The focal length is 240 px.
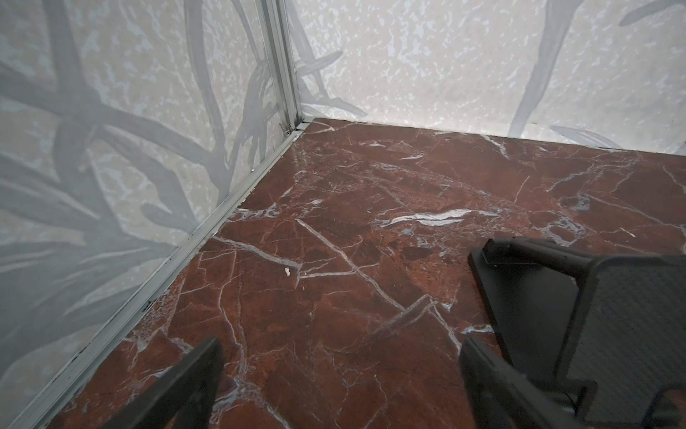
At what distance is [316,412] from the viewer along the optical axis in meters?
0.15

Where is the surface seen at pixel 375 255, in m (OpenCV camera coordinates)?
(0.032, 0.037, 0.228)

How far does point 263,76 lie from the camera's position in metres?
0.40

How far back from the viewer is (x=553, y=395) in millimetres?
137

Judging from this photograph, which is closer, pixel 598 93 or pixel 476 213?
pixel 476 213

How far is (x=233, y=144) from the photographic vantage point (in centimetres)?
37.3

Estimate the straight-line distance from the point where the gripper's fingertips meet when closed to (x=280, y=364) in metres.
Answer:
0.10

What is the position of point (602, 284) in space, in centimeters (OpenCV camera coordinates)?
(11.2, 2.8, 10.3)

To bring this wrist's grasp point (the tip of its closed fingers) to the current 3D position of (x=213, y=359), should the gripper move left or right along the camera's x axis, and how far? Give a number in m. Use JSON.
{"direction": "left", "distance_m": 0.047}

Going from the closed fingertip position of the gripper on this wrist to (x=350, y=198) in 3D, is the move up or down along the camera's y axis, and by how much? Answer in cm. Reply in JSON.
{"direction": "up", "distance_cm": 6.7}

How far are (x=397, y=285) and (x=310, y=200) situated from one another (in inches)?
5.40

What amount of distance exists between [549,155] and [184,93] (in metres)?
0.47

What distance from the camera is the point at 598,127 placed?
1.132 ft

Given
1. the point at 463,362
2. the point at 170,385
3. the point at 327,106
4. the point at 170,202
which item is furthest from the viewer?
the point at 327,106

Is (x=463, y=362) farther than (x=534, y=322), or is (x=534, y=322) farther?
(x=534, y=322)

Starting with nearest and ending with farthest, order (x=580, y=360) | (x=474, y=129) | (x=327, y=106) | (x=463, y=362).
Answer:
(x=463, y=362) → (x=580, y=360) → (x=474, y=129) → (x=327, y=106)

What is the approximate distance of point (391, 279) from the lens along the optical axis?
0.21m

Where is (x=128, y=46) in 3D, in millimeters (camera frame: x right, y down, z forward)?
(-203, -149, 229)

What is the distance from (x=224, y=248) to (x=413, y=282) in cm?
18.5

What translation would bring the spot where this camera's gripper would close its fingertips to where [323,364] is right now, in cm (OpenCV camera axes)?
(-1.2, 4.8, 7.4)

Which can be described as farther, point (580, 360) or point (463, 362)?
point (580, 360)

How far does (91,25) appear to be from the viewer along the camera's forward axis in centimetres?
20.3

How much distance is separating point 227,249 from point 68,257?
131 mm

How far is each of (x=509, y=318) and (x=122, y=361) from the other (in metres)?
0.29

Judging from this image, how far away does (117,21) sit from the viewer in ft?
0.72

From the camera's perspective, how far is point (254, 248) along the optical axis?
24.1 cm

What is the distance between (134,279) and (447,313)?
324 mm
